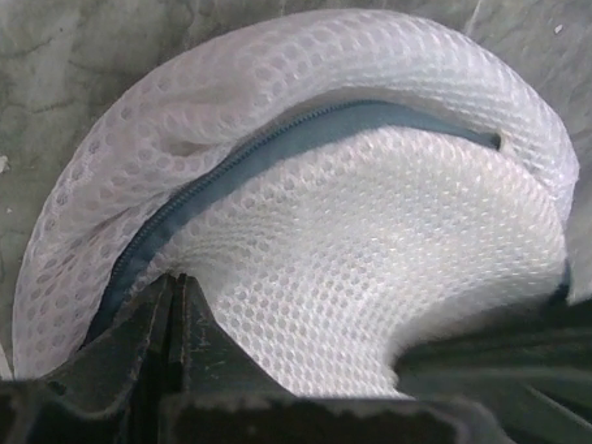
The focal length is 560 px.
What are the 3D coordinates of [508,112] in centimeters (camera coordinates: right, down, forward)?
(5.0, -2.6, 14.4)

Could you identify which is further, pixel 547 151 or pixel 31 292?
pixel 547 151

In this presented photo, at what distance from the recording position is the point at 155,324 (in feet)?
0.329

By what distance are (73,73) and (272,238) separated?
0.061 metres

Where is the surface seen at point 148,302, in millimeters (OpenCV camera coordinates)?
(-30, 17, 113)

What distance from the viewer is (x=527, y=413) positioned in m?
0.186

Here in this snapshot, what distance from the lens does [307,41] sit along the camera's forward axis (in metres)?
0.114

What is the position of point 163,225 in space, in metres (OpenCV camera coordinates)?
(-0.030, 0.001, 0.122)

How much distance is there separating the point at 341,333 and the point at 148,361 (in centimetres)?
9.5

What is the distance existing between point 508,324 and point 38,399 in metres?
0.174

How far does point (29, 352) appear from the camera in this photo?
12.1 cm

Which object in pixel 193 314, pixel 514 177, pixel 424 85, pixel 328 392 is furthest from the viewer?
pixel 328 392

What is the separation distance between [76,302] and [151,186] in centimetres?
3.2

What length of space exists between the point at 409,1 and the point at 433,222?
0.212ft

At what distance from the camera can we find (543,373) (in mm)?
172

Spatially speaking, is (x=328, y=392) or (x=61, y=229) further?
(x=328, y=392)

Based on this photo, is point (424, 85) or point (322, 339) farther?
point (322, 339)

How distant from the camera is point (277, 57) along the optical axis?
11.1cm

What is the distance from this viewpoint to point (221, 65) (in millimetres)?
111

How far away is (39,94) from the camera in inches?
4.38

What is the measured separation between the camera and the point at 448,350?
0.602ft

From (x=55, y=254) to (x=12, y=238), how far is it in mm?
13

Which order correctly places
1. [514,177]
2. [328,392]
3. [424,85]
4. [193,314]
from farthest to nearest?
[328,392], [514,177], [424,85], [193,314]
